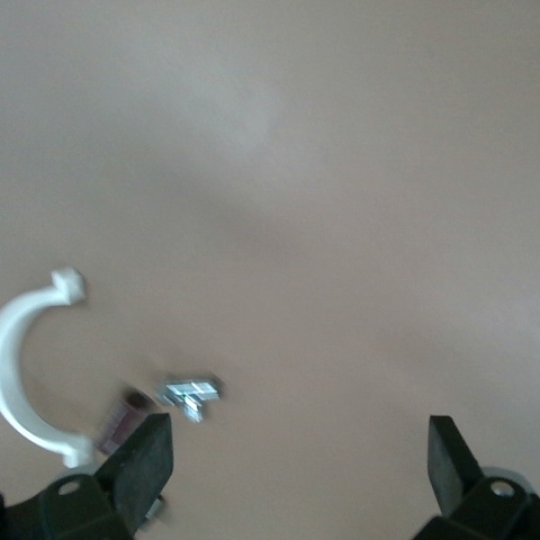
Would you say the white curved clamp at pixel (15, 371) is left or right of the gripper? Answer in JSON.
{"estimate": "left"}
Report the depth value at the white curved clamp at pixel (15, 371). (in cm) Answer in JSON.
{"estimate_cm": 45.9}
